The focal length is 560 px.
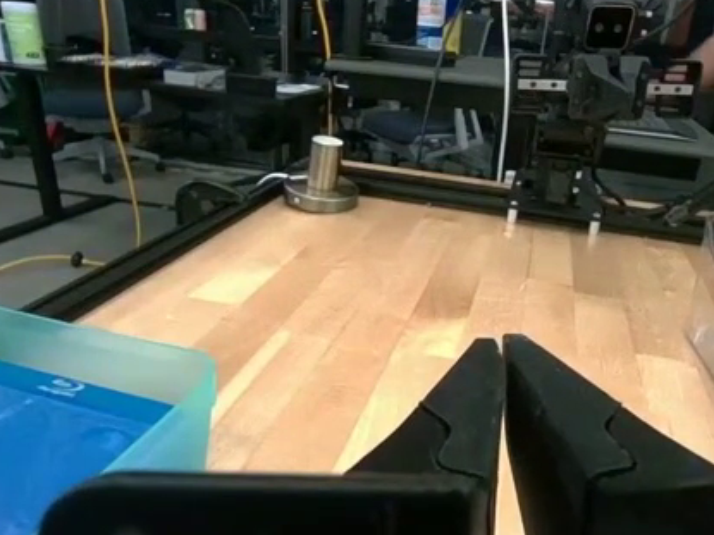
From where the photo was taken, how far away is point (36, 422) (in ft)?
1.02

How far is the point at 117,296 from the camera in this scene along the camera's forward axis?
0.49 metres

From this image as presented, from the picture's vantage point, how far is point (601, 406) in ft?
0.23

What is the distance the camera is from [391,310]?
1.605 feet

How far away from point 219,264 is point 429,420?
0.51 m

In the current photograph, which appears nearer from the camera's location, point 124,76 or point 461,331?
point 461,331

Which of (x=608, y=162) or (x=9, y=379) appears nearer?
(x=9, y=379)

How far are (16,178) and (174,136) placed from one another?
3.261 ft

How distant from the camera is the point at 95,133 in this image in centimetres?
404.4

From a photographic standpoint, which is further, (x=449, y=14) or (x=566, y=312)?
(x=449, y=14)

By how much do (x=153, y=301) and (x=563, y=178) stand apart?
0.50 meters

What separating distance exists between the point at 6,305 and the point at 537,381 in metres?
2.52

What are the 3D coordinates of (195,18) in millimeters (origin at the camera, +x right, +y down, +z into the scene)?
(-987, -1547, 3581)

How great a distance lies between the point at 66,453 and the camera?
293 mm

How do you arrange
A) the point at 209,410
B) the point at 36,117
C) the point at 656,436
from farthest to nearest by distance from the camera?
the point at 36,117, the point at 209,410, the point at 656,436

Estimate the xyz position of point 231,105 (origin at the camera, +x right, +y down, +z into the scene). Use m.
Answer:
(-0.455, -0.598, 2.127)

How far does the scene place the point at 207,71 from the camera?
215.8 centimetres

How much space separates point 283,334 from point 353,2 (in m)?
0.90

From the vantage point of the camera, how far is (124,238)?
2896 millimetres

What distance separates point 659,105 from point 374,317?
1.154 ft

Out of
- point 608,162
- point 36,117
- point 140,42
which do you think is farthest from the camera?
point 140,42

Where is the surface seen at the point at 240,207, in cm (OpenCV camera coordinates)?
(-13.6, -7.2, 68.6)

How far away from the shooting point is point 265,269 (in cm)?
56.0
